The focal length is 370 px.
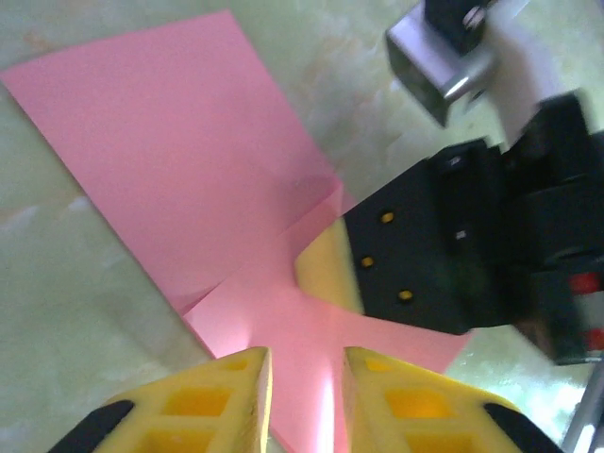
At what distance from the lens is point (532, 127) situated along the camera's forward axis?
9.9 cm

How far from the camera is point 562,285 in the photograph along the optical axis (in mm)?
91

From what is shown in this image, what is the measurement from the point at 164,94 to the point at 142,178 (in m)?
0.038

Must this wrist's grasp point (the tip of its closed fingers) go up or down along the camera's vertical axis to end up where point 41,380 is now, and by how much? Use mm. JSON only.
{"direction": "down", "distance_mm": 18}

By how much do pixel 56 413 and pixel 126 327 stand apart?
3.1cm

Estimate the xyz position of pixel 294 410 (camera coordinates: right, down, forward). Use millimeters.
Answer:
(-3, 76, 152)

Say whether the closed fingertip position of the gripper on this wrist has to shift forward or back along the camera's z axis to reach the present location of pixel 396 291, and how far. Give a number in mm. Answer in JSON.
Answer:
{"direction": "forward", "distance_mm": 31}

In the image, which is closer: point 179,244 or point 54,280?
point 54,280

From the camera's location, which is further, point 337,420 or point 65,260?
point 337,420

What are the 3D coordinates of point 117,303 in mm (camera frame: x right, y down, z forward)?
(-64, 27, 128)

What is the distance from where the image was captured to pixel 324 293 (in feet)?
0.475

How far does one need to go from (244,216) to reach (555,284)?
11.1cm

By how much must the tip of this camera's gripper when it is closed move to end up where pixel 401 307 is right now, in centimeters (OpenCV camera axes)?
(3.3, -0.2, 3.0)

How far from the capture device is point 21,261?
11.7 centimetres

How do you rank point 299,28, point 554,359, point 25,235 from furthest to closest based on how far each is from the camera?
point 299,28, point 25,235, point 554,359

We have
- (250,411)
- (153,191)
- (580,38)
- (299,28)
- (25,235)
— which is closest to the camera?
(250,411)

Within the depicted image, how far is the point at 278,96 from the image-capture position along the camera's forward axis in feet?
0.587

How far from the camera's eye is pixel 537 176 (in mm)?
105

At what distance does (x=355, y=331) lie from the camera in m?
0.174

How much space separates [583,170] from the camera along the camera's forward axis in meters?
0.090

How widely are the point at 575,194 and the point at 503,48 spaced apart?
0.220ft

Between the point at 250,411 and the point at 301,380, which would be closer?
the point at 250,411

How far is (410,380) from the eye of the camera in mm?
72

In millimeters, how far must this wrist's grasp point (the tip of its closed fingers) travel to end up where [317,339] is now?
72

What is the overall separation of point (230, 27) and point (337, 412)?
182 millimetres

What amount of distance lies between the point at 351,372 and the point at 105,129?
12.3cm

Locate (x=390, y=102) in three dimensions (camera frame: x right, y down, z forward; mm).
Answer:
(52, -73, 217)
